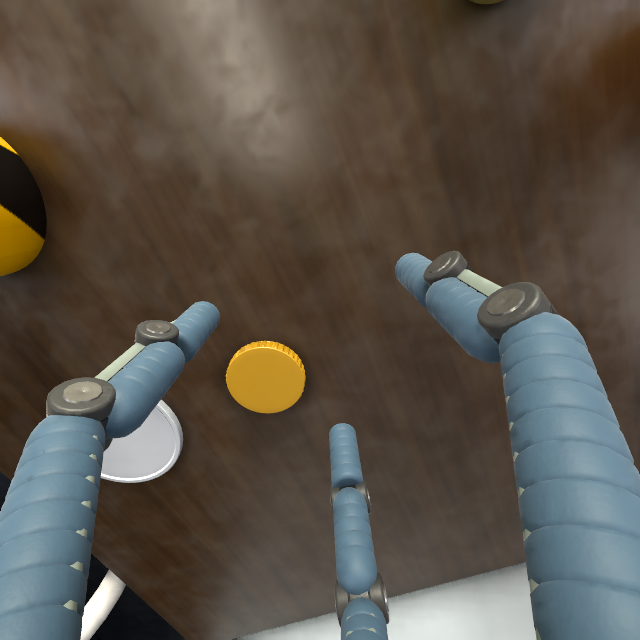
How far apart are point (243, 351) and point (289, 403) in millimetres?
80

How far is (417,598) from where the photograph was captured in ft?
1.718

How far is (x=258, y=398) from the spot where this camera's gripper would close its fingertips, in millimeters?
218

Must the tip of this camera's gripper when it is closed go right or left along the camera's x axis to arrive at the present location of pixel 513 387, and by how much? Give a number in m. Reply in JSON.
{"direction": "right", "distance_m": 0.037}

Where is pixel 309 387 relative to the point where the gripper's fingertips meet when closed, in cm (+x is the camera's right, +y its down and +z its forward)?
(-1.2, 6.2, 20.8)

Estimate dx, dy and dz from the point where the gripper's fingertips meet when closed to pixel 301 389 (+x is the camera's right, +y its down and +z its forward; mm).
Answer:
(-20, 60, 191)

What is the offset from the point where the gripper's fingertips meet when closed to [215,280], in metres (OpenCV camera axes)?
(-0.104, -0.055, 0.158)

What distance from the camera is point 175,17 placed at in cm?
24.6

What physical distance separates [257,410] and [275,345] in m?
0.083

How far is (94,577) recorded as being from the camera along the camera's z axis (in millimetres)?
1456

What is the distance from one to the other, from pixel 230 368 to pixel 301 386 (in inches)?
3.08

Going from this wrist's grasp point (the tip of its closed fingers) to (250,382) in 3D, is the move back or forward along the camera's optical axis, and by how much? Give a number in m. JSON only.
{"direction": "forward", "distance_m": 0.187}

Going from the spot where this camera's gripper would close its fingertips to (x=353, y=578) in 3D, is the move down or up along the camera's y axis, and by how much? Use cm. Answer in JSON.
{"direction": "down", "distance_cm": 7.9}

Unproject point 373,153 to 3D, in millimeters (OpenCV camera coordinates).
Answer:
(46, -144, 282)

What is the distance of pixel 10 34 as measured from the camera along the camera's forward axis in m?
0.249

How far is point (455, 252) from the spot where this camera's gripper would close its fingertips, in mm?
81

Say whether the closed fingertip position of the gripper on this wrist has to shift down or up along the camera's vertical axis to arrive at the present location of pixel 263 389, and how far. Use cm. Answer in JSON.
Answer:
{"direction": "down", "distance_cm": 6.0}

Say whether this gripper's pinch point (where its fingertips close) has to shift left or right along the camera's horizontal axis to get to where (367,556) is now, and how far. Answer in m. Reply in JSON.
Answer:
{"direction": "right", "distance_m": 0.019}

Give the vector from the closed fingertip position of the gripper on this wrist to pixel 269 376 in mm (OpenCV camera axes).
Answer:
(-54, 45, 184)

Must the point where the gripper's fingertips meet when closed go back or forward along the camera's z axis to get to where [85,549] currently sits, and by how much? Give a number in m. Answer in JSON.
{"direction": "back", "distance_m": 0.106}
